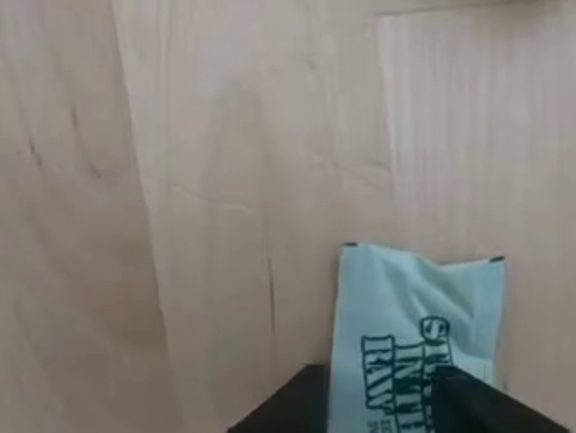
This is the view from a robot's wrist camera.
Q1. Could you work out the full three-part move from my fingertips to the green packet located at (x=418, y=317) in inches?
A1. 0.2 to the right, 0.7 up and 0.2 back

